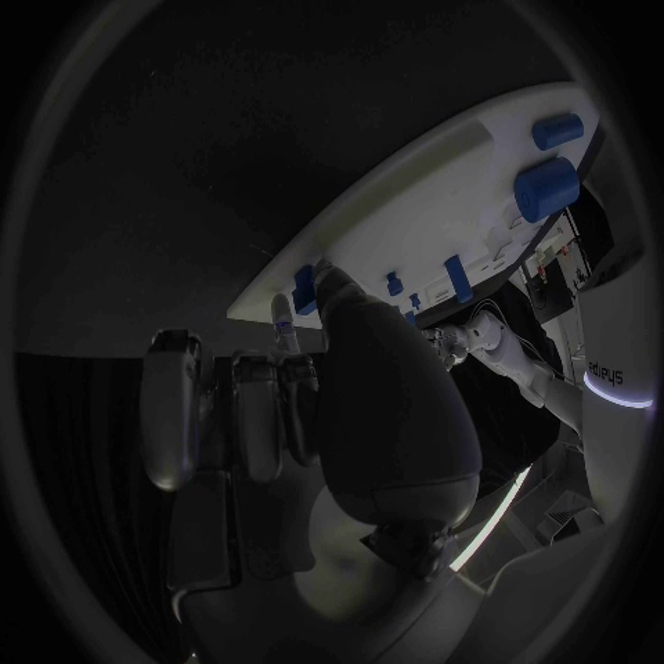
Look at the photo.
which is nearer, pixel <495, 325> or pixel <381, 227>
Pixel <381, 227>.
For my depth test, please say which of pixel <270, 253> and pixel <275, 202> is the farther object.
Pixel <270, 253>.
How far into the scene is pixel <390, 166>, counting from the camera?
82 mm.
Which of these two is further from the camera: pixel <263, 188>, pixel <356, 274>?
Pixel <356, 274>.
